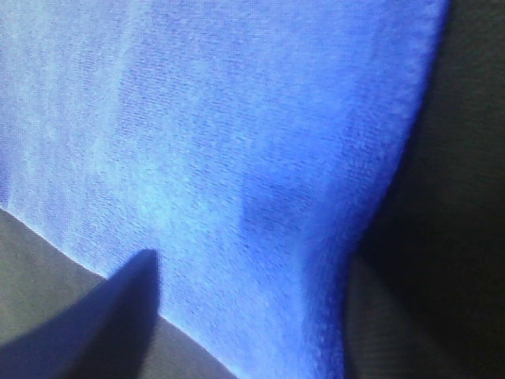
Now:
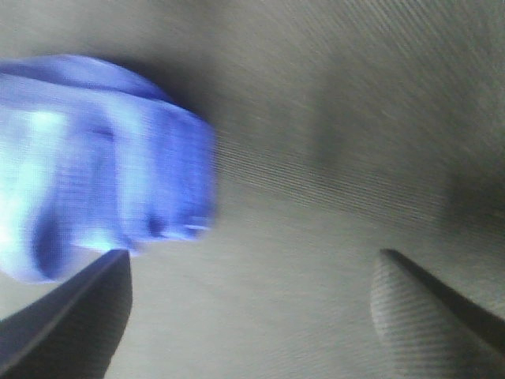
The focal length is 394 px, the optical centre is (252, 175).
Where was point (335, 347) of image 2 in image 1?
out of view
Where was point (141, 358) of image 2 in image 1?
out of view
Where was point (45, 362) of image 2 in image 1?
on the gripper
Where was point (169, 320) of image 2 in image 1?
out of view
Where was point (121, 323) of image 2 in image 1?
on the gripper
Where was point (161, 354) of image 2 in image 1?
out of view
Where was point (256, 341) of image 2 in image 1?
out of view
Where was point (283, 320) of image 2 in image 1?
out of view
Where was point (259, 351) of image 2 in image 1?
out of view
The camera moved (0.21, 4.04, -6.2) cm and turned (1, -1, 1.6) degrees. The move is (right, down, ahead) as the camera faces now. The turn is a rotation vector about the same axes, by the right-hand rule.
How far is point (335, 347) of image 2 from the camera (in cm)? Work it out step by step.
Same point in image 1: out of view, so can't triangulate
Depth by eye ≈ 18.9 cm
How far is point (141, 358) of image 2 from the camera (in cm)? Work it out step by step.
Same point in image 1: out of view, so can't triangulate
Depth by eye ≈ 29.3 cm
